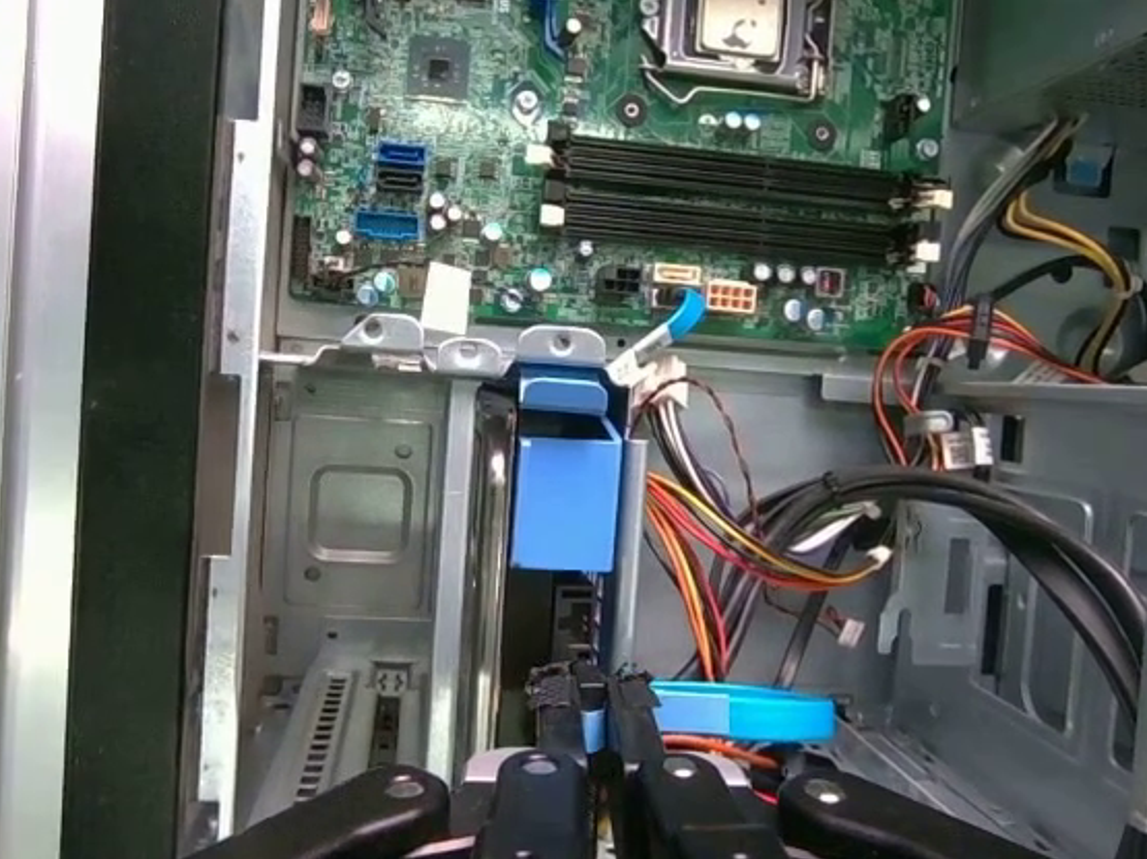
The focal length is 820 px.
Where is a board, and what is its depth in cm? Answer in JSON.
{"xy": [474, 118], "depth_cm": 30.1}
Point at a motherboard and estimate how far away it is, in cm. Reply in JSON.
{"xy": [606, 104], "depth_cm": 30.7}
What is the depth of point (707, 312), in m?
0.315
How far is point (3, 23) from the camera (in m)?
0.132
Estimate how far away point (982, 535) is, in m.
0.284
